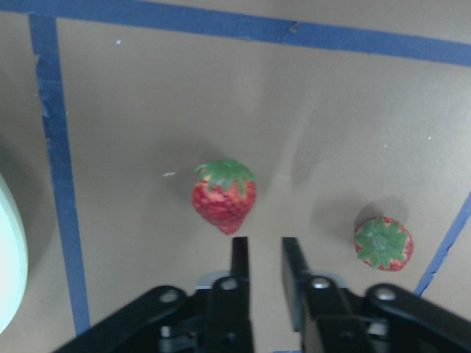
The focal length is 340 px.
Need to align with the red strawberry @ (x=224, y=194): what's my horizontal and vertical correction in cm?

Left: 1.9 centimetres; up: 2.9 centimetres.

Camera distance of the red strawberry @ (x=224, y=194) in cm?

Approx. 16.2 centimetres.

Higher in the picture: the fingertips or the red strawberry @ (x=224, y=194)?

The red strawberry @ (x=224, y=194).

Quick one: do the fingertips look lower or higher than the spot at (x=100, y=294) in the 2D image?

Higher.

